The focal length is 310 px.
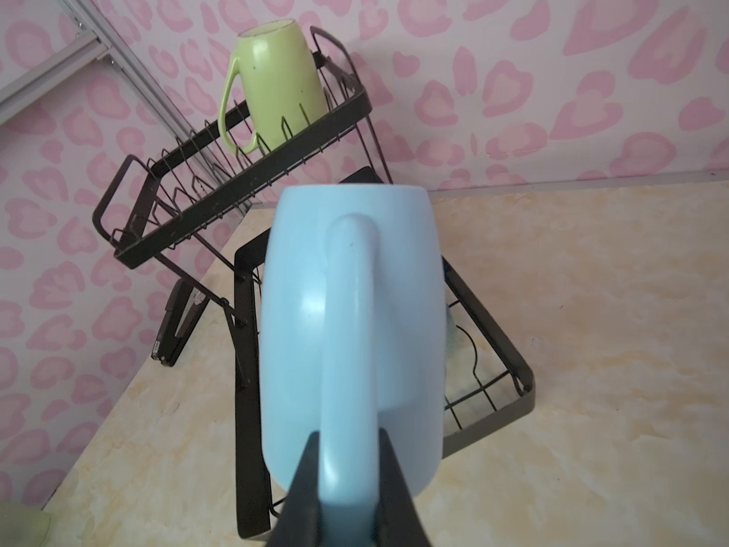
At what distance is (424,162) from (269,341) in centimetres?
48.1

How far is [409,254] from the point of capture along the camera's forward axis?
9.7 cm

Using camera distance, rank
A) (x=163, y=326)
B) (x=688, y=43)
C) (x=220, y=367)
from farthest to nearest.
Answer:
(x=163, y=326) > (x=220, y=367) > (x=688, y=43)

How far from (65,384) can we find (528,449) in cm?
75.7

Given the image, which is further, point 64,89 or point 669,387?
point 64,89

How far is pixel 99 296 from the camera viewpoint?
1.884 feet

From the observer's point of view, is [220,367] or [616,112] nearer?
[616,112]

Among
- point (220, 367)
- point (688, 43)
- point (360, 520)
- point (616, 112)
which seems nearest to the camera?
point (360, 520)

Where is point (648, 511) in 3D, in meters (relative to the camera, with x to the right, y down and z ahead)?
(0.207, 0.163, 0.237)

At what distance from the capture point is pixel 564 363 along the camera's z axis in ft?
1.020

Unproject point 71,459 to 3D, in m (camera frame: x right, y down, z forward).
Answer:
(-0.570, 0.338, 0.552)

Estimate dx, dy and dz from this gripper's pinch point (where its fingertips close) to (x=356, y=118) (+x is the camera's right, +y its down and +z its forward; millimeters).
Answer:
(-1, -173, 165)

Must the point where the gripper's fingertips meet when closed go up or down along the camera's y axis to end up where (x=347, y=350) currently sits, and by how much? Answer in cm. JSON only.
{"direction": "up", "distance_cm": 3.4}

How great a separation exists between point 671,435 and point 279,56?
438 mm

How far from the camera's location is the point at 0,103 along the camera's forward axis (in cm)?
42.8

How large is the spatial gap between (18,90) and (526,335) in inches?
31.07

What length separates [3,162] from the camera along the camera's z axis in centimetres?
45.4

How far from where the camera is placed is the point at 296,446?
0.319 feet

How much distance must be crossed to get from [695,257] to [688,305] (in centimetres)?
5.5

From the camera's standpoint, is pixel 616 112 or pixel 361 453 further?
pixel 616 112

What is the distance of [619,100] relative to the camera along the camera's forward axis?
36.6 cm

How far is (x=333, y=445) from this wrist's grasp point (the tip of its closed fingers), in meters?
0.032

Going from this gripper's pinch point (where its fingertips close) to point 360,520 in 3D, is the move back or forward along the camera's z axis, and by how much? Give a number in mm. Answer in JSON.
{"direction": "back", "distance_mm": 32}

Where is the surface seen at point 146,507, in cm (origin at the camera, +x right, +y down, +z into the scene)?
(-29.6, 29.6, 39.2)

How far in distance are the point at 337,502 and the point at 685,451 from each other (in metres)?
0.321

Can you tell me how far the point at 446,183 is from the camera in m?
0.537

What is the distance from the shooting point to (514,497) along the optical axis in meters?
0.267
